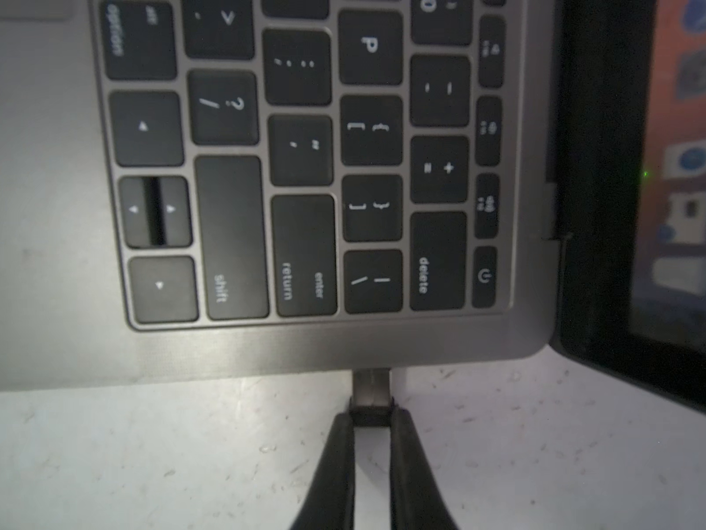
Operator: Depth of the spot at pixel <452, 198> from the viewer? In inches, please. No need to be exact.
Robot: Around 3 in.
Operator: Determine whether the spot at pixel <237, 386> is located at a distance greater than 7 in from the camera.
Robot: No
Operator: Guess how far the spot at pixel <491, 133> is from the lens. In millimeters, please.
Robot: Looks like 79 mm.
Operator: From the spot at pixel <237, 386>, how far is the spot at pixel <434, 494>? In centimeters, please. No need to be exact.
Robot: About 7 cm apart.
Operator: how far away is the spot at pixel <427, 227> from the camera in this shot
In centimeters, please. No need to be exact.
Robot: 8 cm or so.
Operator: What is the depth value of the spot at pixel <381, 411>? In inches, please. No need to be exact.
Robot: Looks like 4 in.
